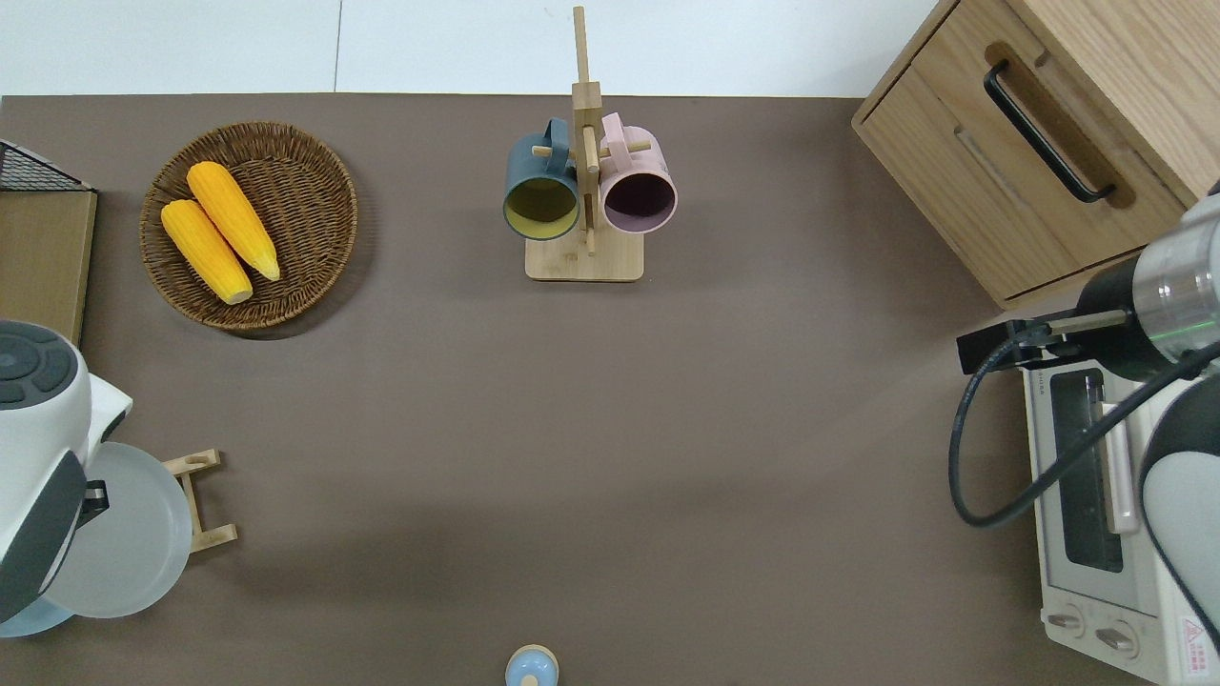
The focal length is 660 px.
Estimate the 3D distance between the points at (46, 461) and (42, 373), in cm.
5.4
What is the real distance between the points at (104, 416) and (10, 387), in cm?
16.7
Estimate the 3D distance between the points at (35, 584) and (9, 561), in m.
0.025
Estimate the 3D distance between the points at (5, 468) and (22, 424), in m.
0.025
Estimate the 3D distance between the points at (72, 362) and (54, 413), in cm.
3.2
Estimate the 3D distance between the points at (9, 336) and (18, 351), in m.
0.012
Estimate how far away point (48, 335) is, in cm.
40.6
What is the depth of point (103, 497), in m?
0.598
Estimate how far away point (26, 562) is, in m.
0.375
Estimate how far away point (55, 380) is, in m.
0.392
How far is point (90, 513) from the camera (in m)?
0.593
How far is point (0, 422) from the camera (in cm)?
36.9
